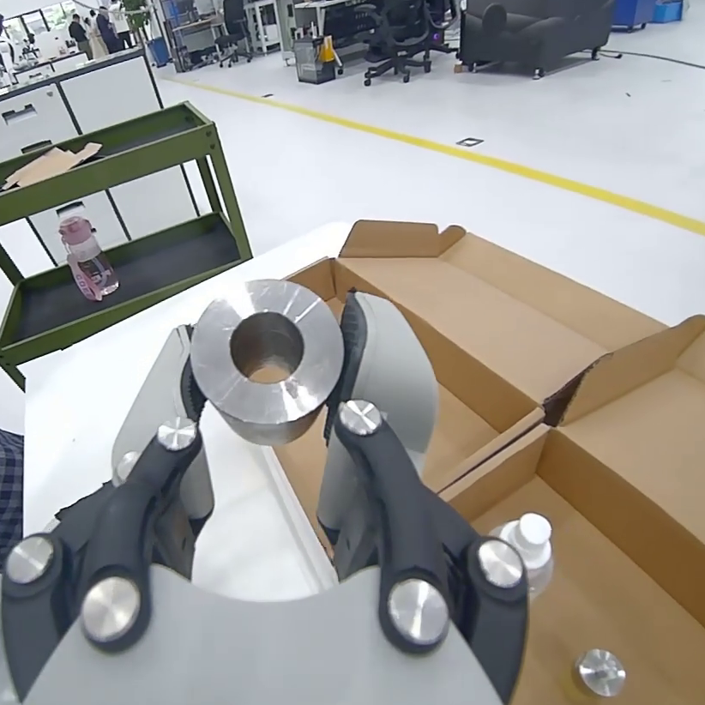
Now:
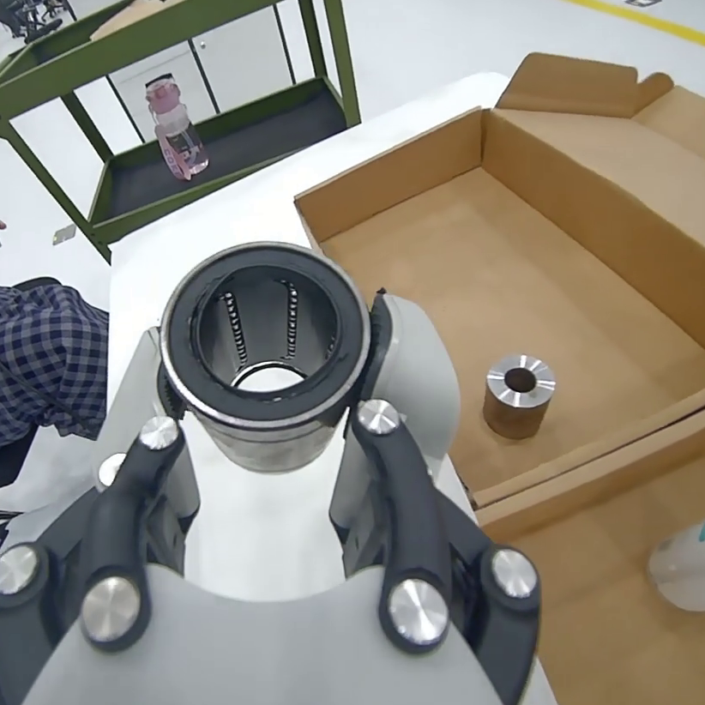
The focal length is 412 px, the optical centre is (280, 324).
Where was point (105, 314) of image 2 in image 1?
[19, 438]
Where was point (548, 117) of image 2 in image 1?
[377, 261]
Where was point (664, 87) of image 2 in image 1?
[458, 235]
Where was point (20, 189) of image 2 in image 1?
out of view
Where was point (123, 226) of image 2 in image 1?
[33, 348]
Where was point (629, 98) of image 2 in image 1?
[434, 244]
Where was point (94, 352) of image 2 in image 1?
[9, 477]
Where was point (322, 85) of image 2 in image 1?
[218, 219]
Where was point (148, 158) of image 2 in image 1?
[59, 280]
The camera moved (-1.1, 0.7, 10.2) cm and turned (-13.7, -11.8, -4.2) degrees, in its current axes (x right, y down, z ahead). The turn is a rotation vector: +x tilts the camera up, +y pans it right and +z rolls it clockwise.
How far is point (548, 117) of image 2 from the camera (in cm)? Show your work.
In image 1: (377, 261)
Lens distortion: too large to triangulate
Estimated depth ~ 39.2 cm
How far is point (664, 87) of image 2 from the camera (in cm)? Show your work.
In image 1: (458, 235)
Lens distortion: too large to triangulate
Estimated depth ~ 41.8 cm
